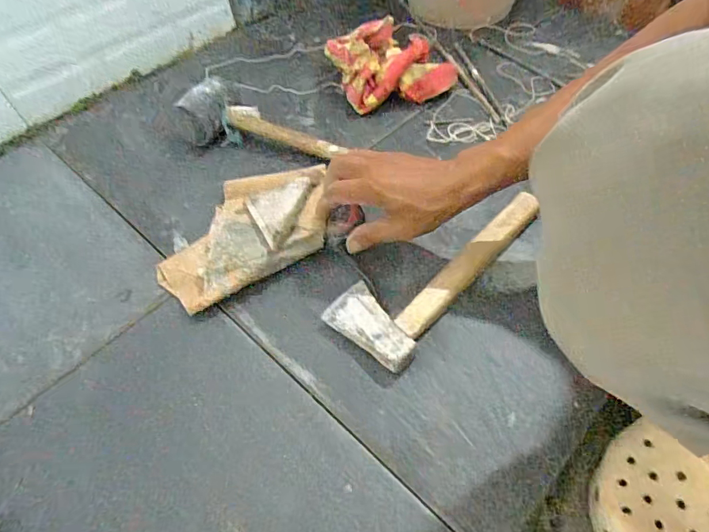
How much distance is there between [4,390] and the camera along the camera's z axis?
1.519 ft

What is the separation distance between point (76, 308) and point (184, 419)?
0.635 ft

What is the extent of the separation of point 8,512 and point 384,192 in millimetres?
402

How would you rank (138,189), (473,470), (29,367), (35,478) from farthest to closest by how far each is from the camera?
(138,189)
(29,367)
(35,478)
(473,470)

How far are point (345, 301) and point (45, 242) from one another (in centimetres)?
38.1

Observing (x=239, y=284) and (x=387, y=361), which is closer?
(x=387, y=361)

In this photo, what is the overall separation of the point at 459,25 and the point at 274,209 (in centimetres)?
59.8

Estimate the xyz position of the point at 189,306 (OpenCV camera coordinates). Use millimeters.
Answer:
(-166, 41, 478)

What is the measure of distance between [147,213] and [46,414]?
0.814ft

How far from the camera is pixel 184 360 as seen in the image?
457 mm

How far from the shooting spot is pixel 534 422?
1.236 ft

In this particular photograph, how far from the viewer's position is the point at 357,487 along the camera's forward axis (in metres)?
0.36

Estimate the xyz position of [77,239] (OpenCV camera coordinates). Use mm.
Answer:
(-326, -31, 568)

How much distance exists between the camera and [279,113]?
66.6cm

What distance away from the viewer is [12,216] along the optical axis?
60.5cm

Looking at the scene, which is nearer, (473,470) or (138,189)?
(473,470)

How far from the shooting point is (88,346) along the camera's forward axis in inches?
18.99

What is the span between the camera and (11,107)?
74.4cm

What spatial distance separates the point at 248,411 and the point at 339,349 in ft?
0.32

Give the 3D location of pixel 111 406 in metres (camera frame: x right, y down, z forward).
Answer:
(-0.222, 0.130, 0.440)

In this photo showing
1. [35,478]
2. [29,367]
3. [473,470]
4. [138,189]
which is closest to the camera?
[473,470]

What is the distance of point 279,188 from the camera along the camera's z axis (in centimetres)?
55.4

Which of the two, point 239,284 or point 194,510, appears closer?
point 194,510
